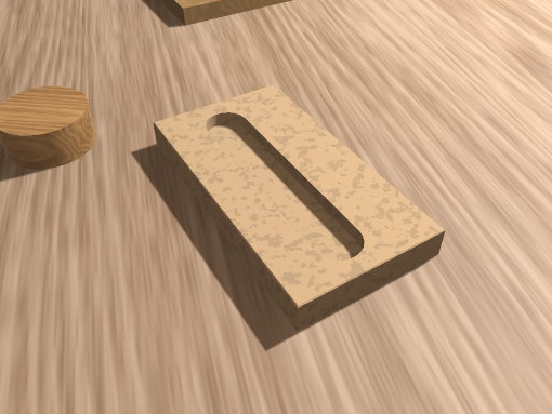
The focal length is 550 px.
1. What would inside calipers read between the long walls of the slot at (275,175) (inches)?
0.9 inches.
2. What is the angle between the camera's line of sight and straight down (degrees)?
47°.
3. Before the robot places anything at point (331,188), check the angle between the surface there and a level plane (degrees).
0°.
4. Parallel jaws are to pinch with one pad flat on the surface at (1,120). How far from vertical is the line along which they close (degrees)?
1°.
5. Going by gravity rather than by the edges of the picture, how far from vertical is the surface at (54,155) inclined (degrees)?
0°.
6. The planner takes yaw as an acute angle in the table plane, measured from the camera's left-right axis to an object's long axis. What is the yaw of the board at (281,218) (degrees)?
58°.
